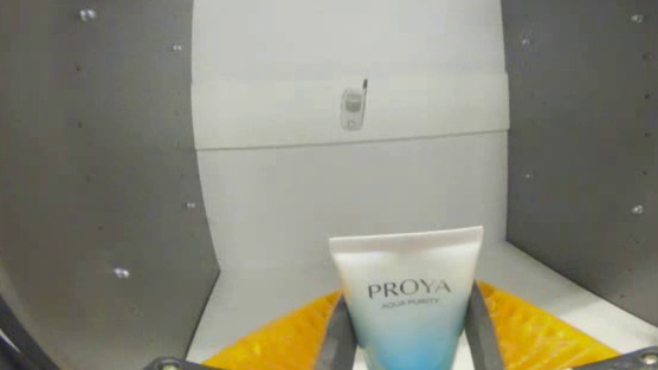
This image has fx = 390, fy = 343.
Comparing point (384,60) and point (103,266), the more distant object is point (384,60).
Comparing point (574,213) and point (471,41), the more distant object is point (471,41).
Comparing point (611,21) and point (379,171), the more distant object is point (379,171).
From the lens, point (492,38) is about 404 mm away.
Taking depth into account, point (379,171) and point (471,41) are 215 mm apart.
Point (384,60) lies at a distance from point (611,21) of about 253 mm.
